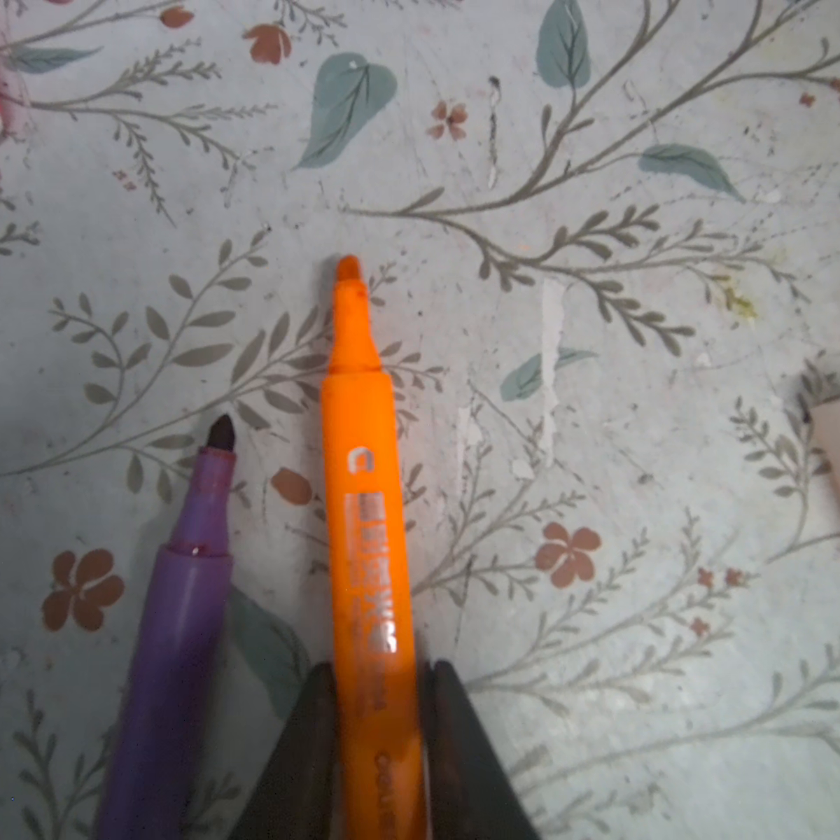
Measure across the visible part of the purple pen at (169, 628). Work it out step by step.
Real span ≈ 1.5 cm
Edge pixels: (140, 622), (222, 640)
Apparent span = sqrt((222 - 140)^2 + (640 - 622)^2) = 84 px
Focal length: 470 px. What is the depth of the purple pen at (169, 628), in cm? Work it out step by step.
Depth = focal length * real span / apparent span = 470 * 1.5 / 84 = 8.4 cm
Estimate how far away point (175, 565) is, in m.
0.088
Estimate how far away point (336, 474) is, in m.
0.089
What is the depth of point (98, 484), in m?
0.103
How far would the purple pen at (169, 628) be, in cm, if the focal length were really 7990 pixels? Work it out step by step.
Depth = focal length * real span / apparent span = 7990 * 1.5 / 84 = 142.7 cm
